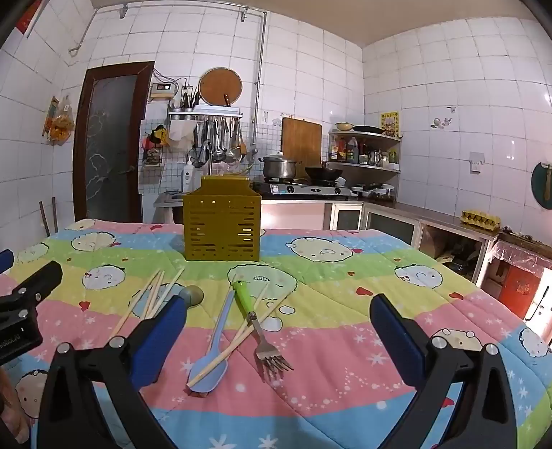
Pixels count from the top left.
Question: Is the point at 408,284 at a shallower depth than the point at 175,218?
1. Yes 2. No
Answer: 1

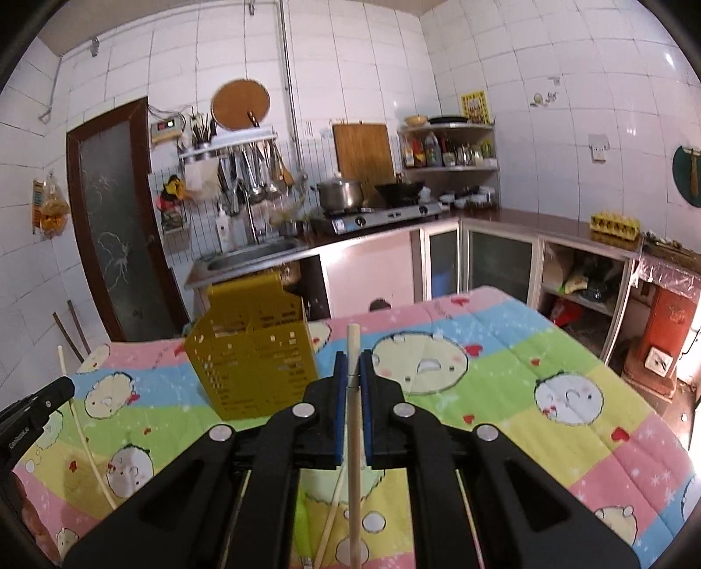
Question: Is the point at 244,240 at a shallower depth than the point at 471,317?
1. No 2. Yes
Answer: 1

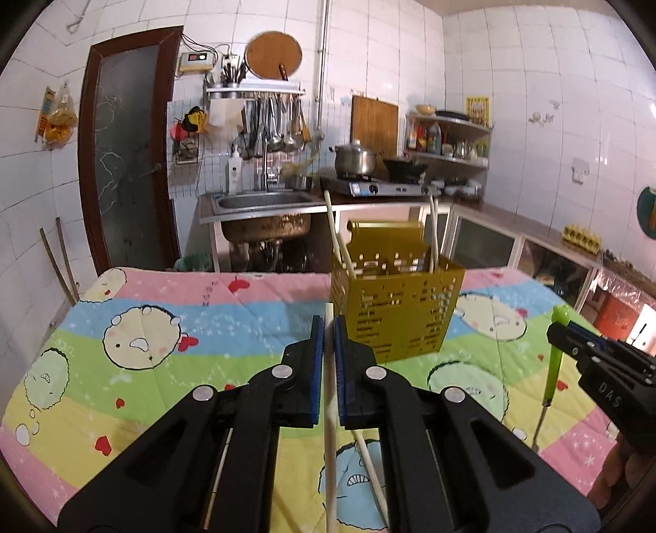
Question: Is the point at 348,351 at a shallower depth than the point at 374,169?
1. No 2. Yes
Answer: 2

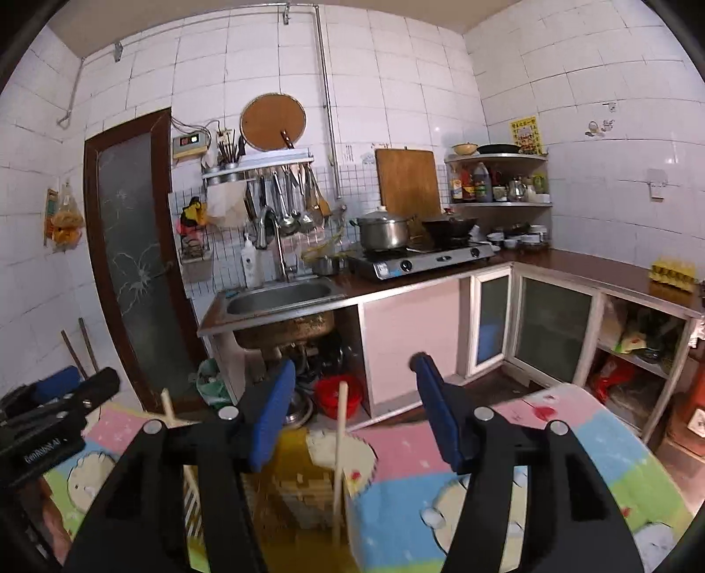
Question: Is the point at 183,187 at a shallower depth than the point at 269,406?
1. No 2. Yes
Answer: 1

